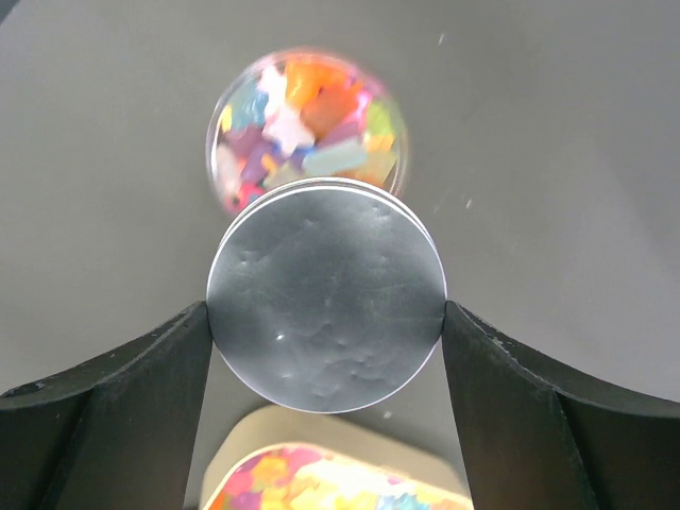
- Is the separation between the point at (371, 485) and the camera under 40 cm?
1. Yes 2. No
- 1.
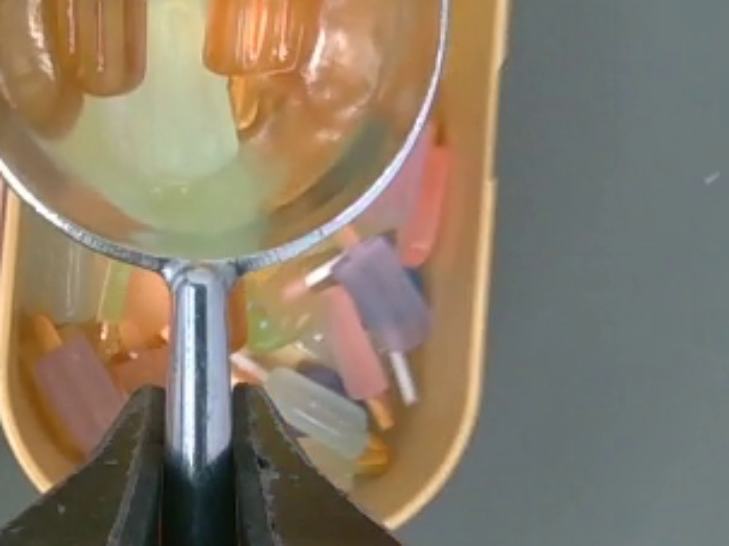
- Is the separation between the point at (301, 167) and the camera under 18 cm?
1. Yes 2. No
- 1.
